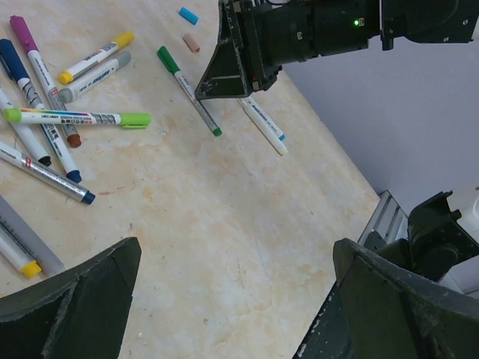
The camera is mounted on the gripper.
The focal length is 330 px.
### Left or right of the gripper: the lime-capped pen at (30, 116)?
left

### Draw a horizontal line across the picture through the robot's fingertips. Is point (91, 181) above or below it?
above

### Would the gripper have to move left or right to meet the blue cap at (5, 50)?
left

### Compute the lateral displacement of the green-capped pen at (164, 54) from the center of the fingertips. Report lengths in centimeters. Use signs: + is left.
+9.7

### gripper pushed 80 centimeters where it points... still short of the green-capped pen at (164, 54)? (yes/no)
no

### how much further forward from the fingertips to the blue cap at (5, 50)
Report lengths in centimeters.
19.0

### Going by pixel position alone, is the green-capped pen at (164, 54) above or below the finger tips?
above

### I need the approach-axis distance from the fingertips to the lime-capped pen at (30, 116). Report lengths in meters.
0.122

